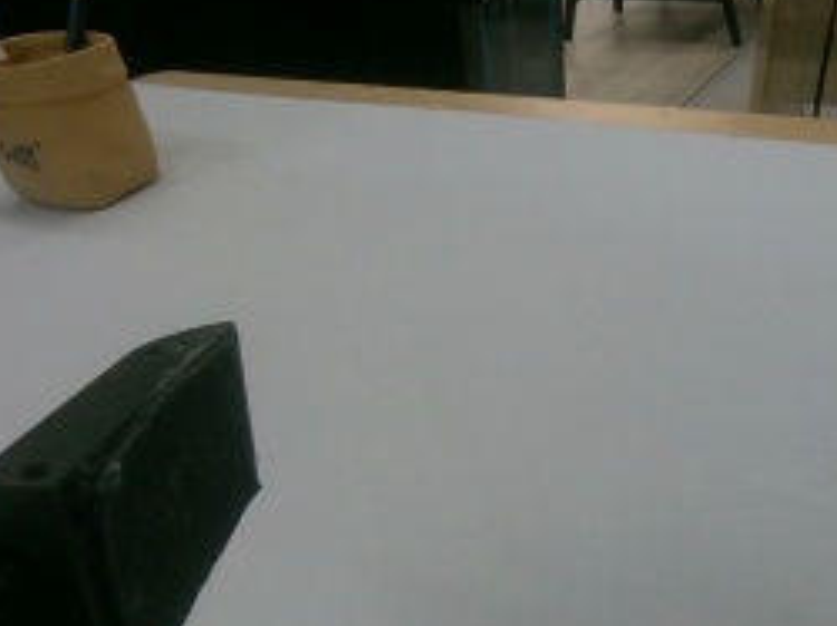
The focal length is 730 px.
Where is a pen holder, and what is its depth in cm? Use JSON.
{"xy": [58, 105], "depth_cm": 36.1}
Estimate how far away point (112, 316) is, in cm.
30.2
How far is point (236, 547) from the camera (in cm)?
19.8
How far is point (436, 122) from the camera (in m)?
0.465
